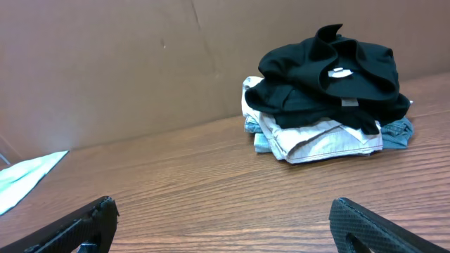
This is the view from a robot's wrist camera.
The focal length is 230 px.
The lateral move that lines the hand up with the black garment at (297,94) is 11.8 centimeters to the right.
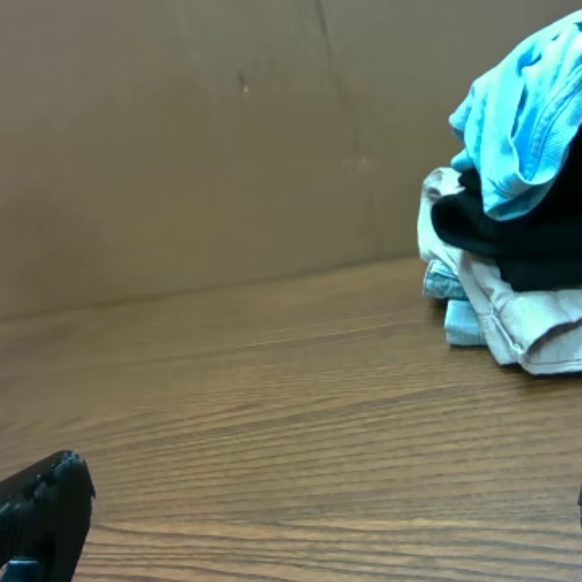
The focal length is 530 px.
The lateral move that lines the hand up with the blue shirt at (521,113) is 11.7 centimeters to the right.
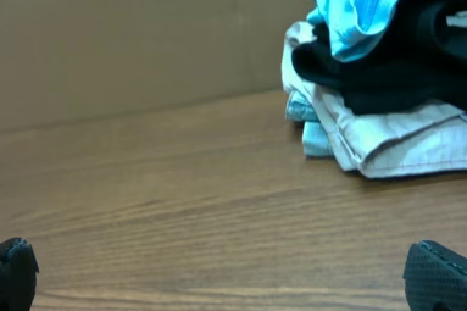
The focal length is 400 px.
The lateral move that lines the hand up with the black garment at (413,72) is 16.4 centimeters to the right.
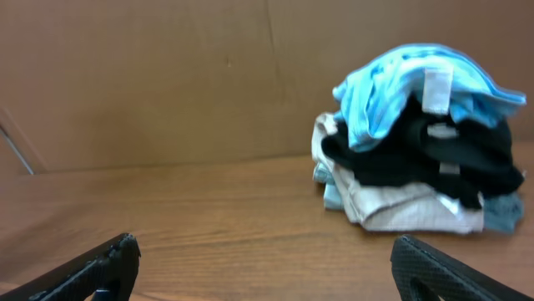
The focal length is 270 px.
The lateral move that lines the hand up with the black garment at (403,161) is 17.5 centimeters to the right.
